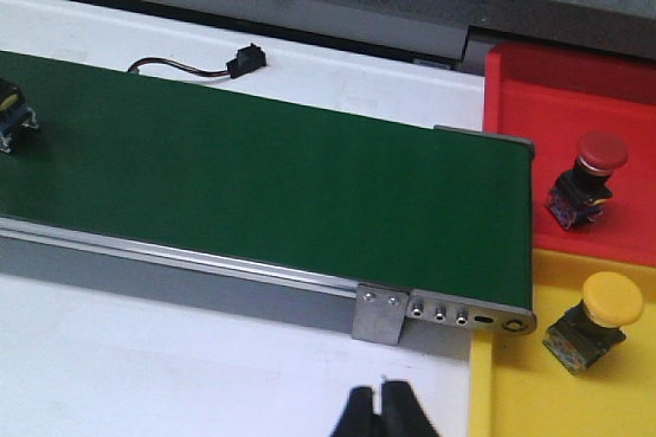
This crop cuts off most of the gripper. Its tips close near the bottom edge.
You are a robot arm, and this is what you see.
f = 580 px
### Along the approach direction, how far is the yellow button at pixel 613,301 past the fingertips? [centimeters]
approx. 23.4 cm

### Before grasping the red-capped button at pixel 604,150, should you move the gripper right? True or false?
true

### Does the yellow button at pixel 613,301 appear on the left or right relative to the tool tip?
right

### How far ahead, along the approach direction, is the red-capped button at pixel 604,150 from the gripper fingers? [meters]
approx. 0.341 m

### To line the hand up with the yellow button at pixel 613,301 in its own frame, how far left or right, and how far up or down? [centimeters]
14.2 cm right, then 7.3 cm down

